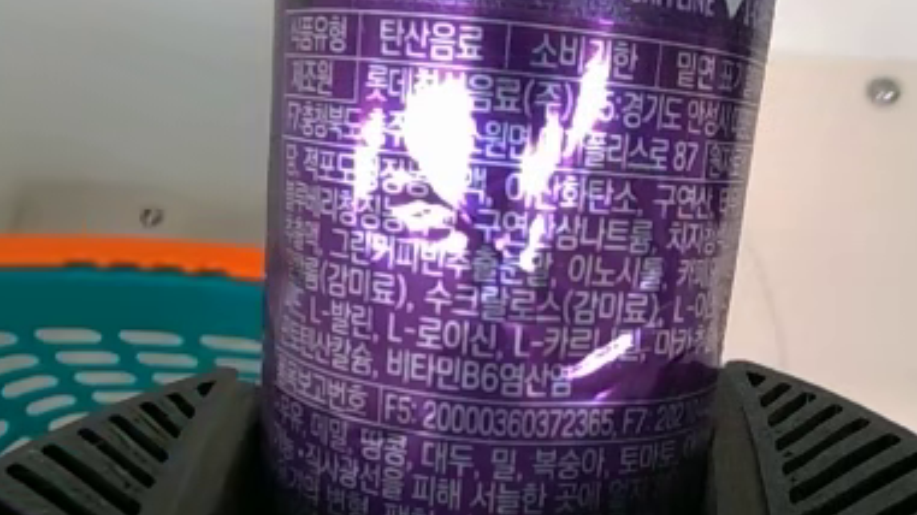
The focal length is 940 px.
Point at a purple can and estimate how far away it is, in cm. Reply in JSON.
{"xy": [499, 229], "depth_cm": 9.0}
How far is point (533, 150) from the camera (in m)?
0.09
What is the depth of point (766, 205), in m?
0.39
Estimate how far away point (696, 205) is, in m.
0.10
